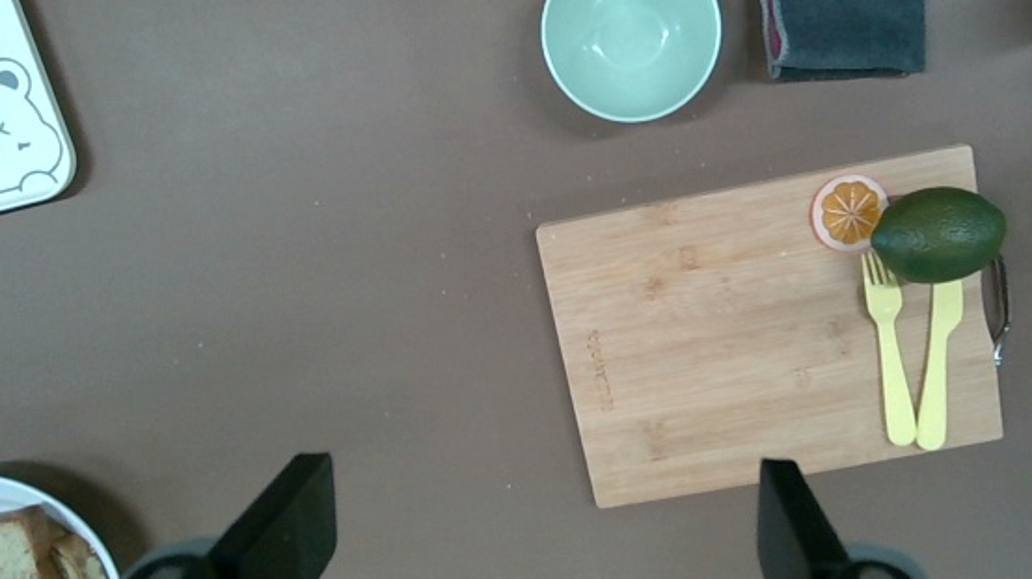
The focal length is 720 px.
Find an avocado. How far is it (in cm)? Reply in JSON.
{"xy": [937, 233], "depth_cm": 48.1}
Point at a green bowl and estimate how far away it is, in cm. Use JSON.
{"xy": [630, 15], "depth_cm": 51.8}
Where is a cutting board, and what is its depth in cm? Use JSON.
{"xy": [718, 339], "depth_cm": 55.8}
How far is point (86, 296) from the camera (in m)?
0.583
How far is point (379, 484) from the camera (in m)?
0.602
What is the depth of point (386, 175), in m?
0.558
